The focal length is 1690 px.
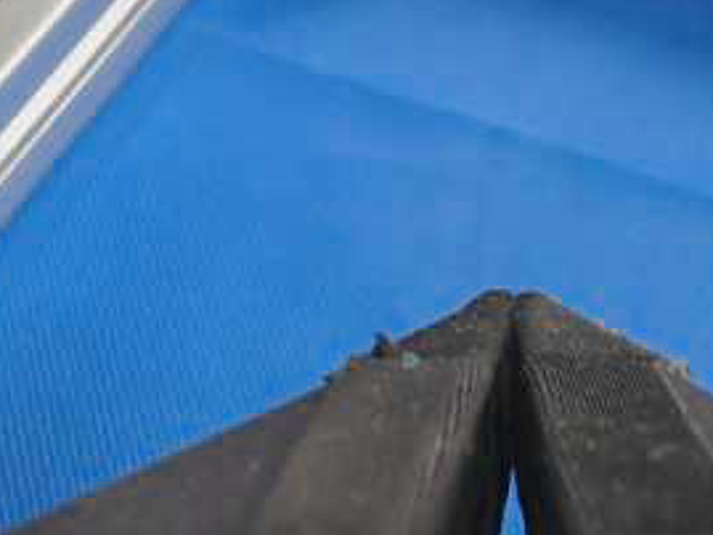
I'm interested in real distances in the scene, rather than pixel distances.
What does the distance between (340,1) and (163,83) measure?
4.1 cm

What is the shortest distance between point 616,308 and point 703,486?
0.641 ft

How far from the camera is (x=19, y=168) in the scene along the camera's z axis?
299mm

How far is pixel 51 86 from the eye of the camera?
308 millimetres

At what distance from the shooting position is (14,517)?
0.851ft

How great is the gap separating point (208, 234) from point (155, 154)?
2.2 cm

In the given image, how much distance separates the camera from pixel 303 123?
31.4 cm

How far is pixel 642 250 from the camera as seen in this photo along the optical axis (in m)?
0.293

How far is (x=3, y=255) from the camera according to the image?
29.3 centimetres

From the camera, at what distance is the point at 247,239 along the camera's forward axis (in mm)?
295

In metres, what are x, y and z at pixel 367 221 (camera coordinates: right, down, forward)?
(0.002, -0.008, 0.297)

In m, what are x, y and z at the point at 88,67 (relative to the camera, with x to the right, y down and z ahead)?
(-0.049, -0.037, 0.313)

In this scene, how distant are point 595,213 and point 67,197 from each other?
0.093 meters

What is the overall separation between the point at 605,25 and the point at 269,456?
245 millimetres

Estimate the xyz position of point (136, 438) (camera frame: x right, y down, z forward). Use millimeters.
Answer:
(-34, 27, 268)

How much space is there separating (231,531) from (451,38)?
25.1 cm

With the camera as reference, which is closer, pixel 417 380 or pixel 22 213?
pixel 417 380

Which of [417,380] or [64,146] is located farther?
[64,146]

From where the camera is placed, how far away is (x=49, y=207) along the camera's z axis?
11.84 inches

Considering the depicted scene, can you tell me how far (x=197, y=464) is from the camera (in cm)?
9.8
